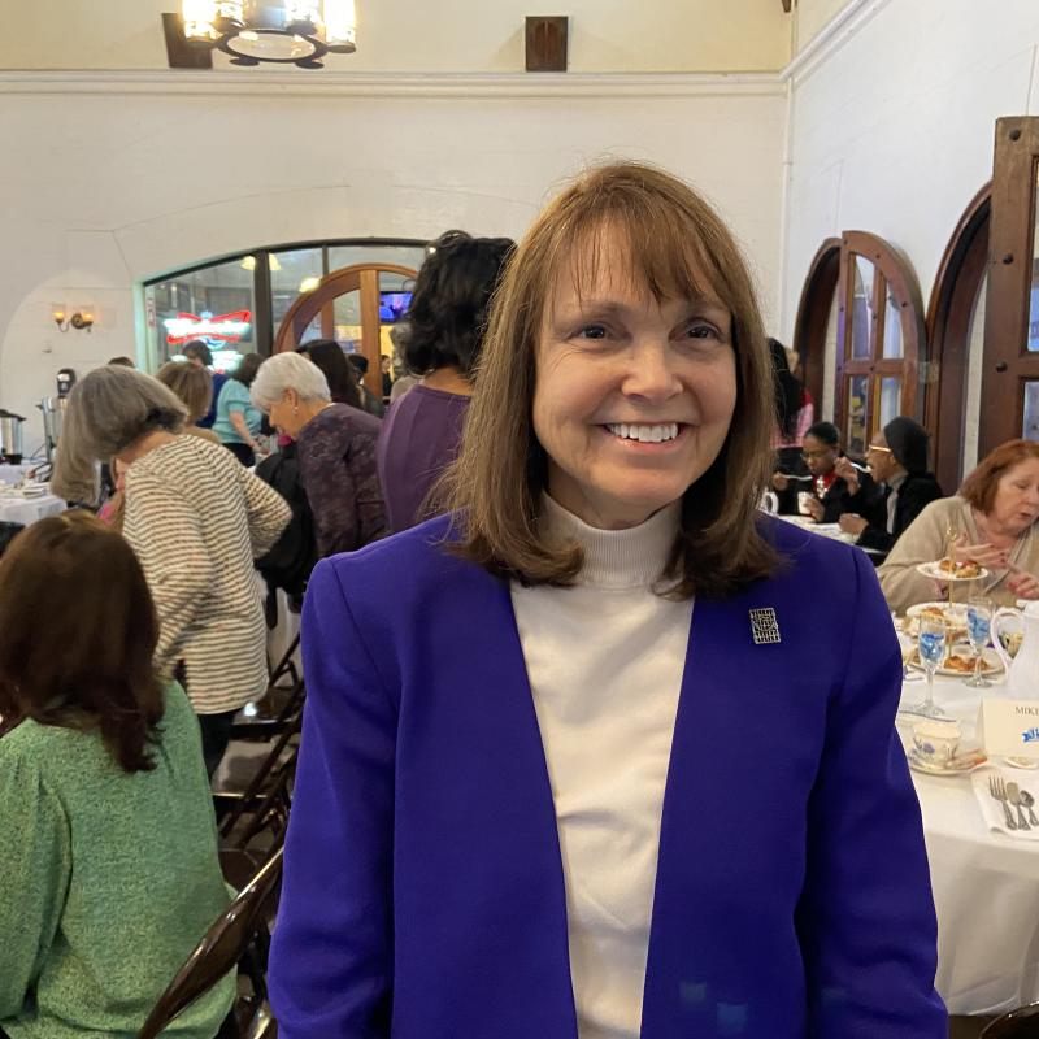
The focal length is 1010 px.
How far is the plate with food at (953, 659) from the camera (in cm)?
238.1
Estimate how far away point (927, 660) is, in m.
2.080
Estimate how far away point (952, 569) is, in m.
2.672
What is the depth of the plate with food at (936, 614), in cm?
251.4
